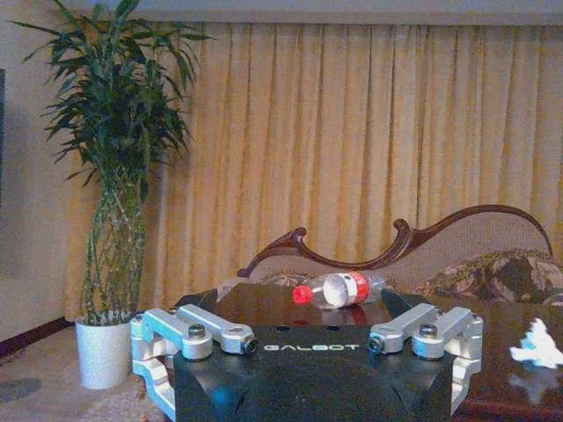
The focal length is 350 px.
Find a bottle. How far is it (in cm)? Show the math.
Location: (335, 290)
Edge pixels: (337, 273), (340, 307)
Size in the image = √((340 − 337)² + (307 − 273)²) = 34 px
Actual size ≈ 6.2 cm
Distance from the camera = focal length × actual size / size in the image = 350 × 6.2 / 34 = 63.8 cm
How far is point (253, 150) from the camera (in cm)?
253.3
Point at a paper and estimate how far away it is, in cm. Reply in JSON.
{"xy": [538, 349], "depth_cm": 43.2}
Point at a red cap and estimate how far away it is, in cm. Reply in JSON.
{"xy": [302, 292], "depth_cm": 58.8}
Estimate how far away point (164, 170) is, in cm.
256.0
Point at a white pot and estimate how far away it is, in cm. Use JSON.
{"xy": [104, 346], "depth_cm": 180.2}
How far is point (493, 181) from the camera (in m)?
2.407
